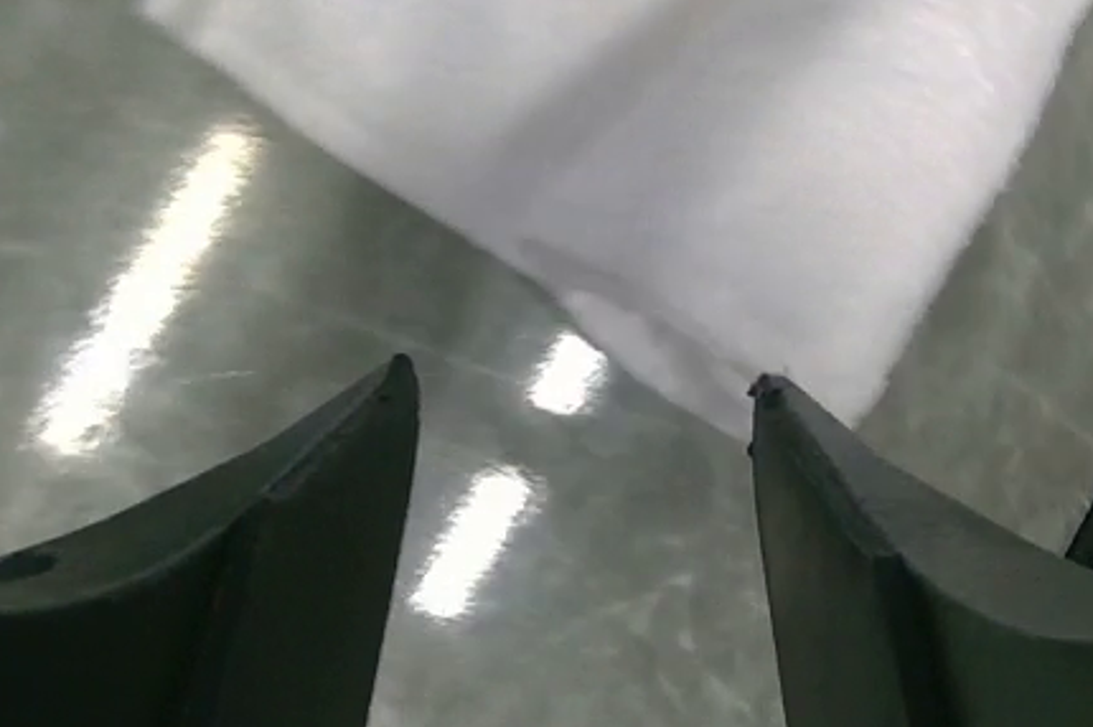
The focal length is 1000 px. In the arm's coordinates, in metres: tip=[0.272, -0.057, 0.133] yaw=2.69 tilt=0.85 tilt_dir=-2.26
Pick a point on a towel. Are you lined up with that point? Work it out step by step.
Towel: pixel (654, 95)
Spot straight below the gripper: (483, 312)
Error right in the picture ~ 0.037 m
Error up in the picture ~ 0.056 m
Picture right, in the arm's axes = (cos(yaw), sin(yaw)) = (cos(2.69), sin(2.69)) = (-0.900, 0.436)
Picture up, in the arm's axes = (-sin(yaw), cos(yaw)) = (-0.436, -0.900)
Move = error right * picture right + error up * picture up = 0.037 * (-0.900, 0.436) + 0.056 * (-0.436, -0.900) = (-0.058, -0.034) m
New position = tip + move = (0.272, -0.057) + (-0.058, -0.034) = (0.214, -0.091) m
Length of the move = sqrt((-0.058)**2 + (-0.034)**2) = 0.067 m
Lined up (within 0.02 m)? 0.067 >= 0.02, so no
